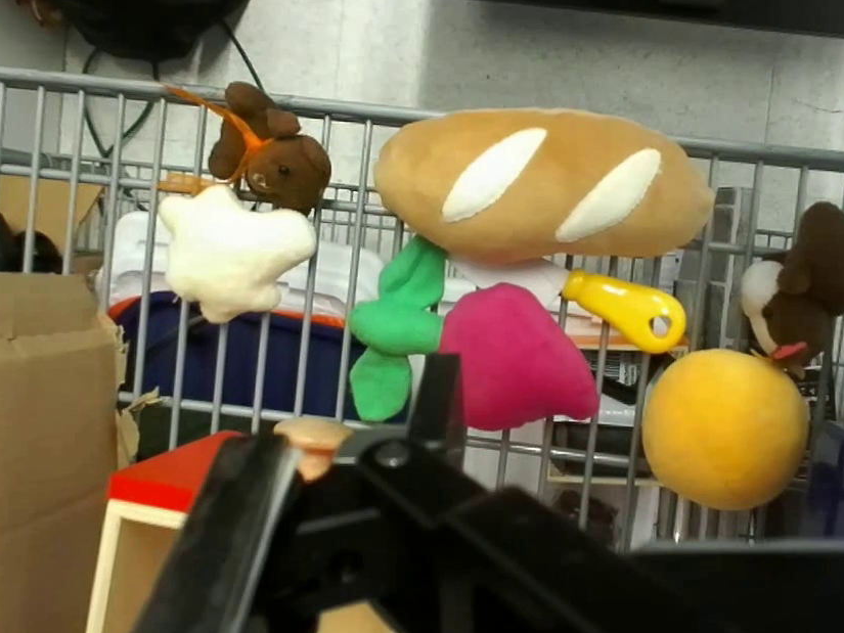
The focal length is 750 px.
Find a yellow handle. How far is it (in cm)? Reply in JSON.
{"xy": [629, 310], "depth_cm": 33.1}
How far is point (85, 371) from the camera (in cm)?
34.1
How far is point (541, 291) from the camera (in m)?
0.337
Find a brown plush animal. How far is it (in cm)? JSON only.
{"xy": [817, 276], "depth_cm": 30.1}
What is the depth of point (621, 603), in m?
0.079
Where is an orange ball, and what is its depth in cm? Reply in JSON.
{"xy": [726, 428], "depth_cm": 29.1}
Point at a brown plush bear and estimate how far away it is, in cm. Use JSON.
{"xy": [286, 163], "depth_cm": 32.3}
